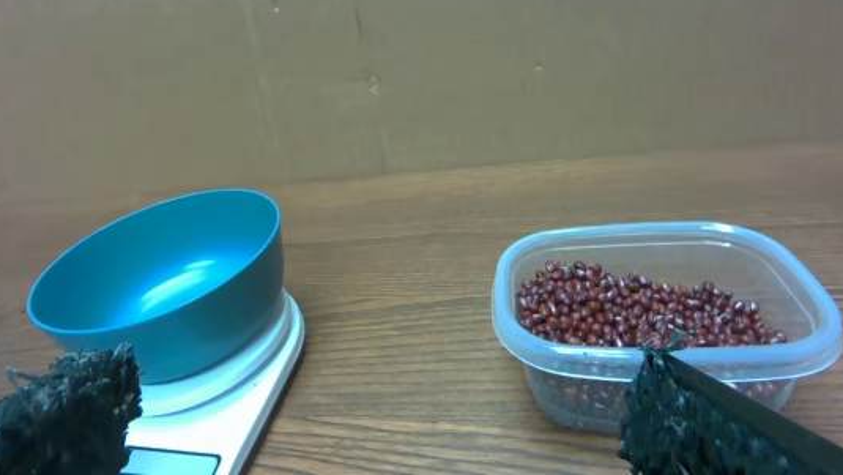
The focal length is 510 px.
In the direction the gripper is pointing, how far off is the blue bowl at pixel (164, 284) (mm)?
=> roughly 270mm
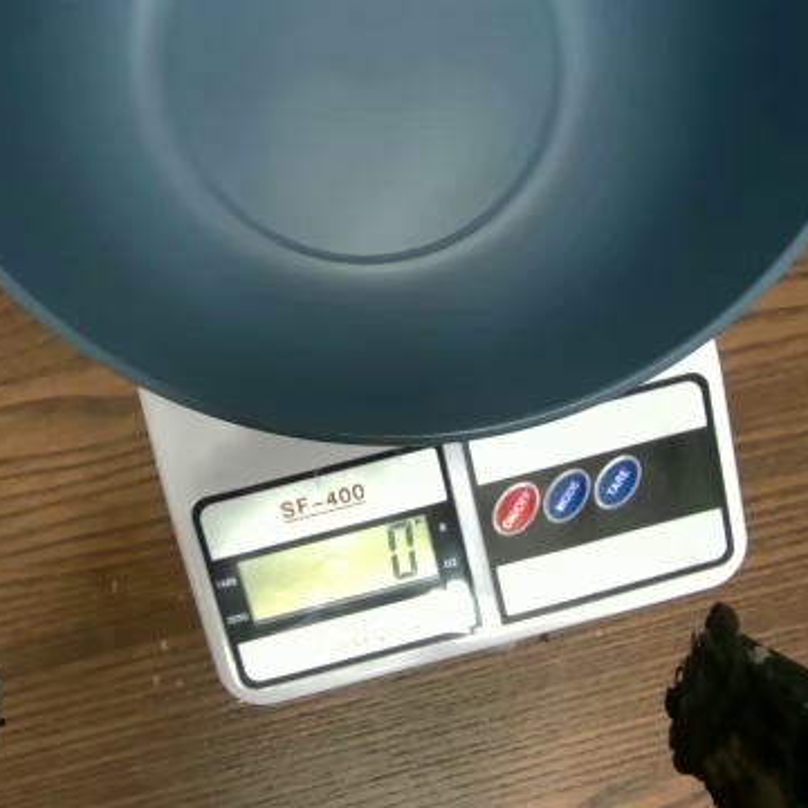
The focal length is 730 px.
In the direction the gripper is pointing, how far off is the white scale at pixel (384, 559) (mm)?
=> roughly 88mm
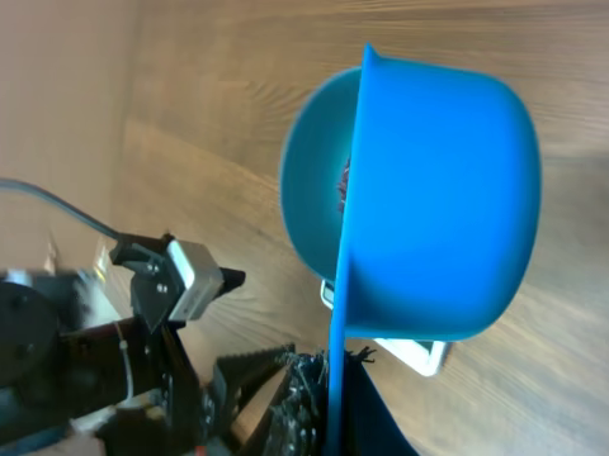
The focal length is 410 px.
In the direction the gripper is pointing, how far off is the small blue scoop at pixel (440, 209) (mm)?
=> roughly 18mm
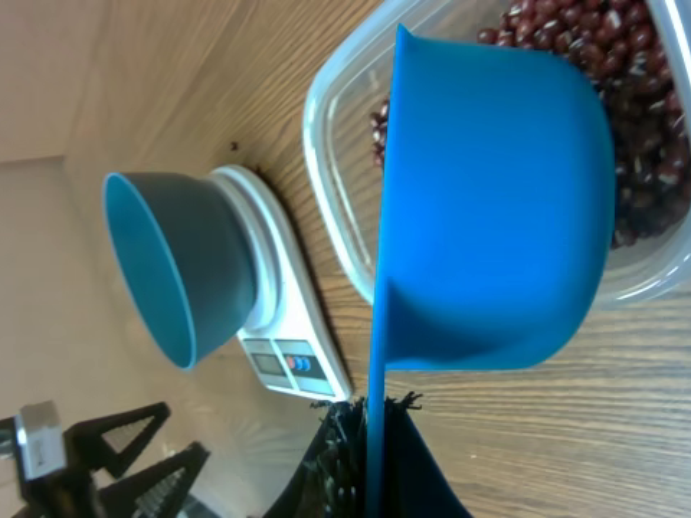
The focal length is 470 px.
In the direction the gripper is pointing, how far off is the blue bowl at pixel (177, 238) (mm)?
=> roughly 219mm
